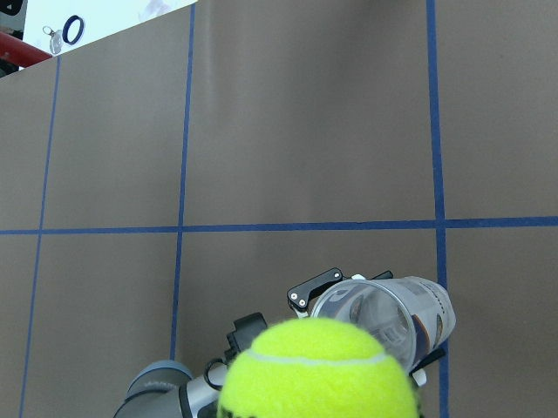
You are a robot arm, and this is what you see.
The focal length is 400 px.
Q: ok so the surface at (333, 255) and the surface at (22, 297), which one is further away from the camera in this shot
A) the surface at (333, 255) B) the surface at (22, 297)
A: B)
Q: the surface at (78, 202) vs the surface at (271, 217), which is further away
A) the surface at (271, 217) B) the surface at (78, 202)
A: B)
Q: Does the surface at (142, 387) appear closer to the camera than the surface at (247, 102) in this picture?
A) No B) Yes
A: B)
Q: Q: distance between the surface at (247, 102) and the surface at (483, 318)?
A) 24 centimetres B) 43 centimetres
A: B)
